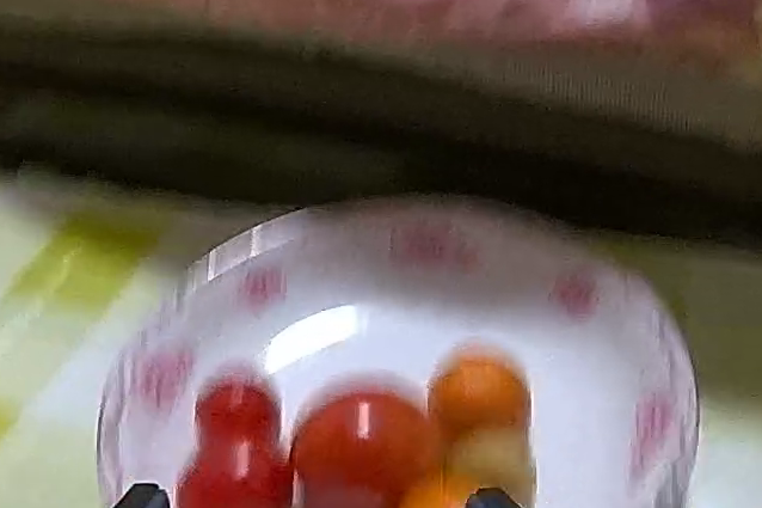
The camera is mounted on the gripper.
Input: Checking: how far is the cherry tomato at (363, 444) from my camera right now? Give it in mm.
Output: I'd say 234 mm.
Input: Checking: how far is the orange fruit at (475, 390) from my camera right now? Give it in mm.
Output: I'd say 254 mm.
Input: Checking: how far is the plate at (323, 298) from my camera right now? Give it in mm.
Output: I'd say 318 mm.
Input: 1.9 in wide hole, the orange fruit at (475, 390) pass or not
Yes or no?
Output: Yes.
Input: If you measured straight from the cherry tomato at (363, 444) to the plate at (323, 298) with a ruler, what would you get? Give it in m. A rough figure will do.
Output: The distance is about 0.09 m.
